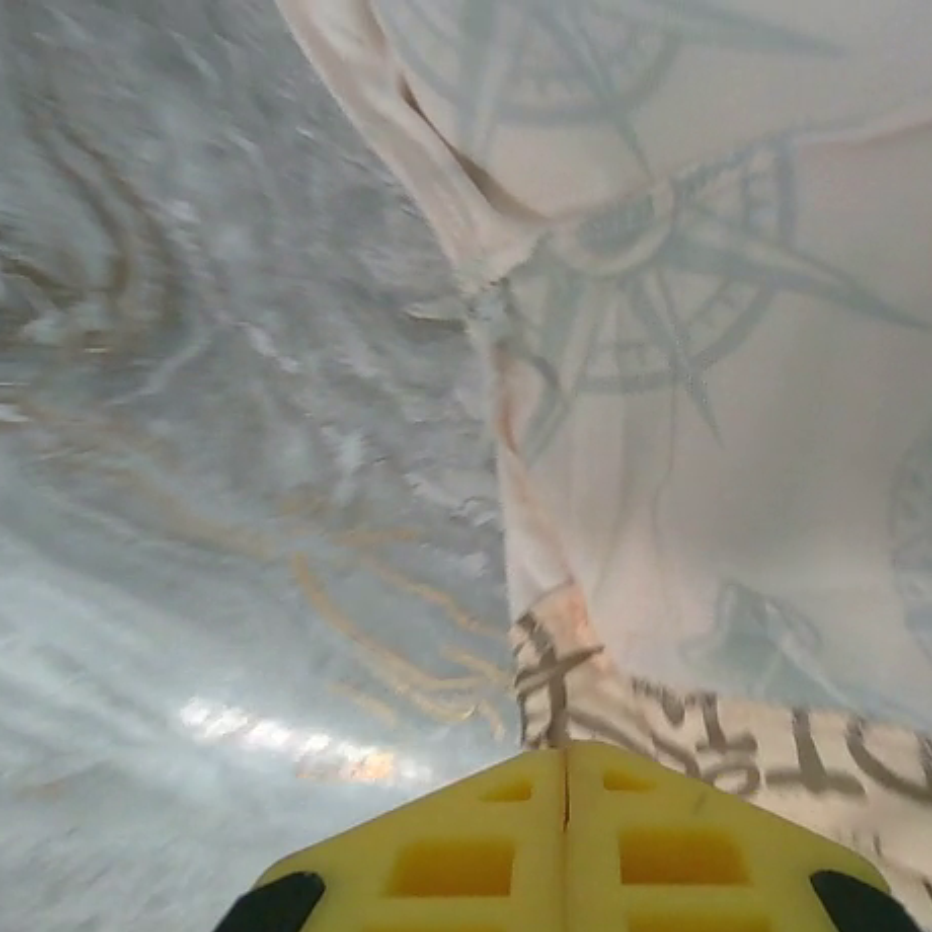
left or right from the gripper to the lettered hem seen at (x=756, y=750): right
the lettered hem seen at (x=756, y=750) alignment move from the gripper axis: 40 mm right, 48 mm down
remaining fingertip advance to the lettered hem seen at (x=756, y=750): 56 mm
